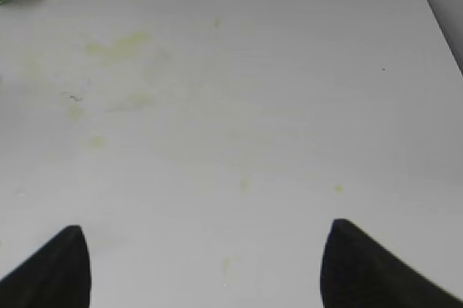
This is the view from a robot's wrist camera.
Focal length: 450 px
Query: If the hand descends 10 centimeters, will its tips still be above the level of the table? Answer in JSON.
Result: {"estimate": true}
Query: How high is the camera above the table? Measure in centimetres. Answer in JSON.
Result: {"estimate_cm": 31.0}
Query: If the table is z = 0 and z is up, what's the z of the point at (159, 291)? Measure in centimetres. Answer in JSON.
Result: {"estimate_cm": 0.0}
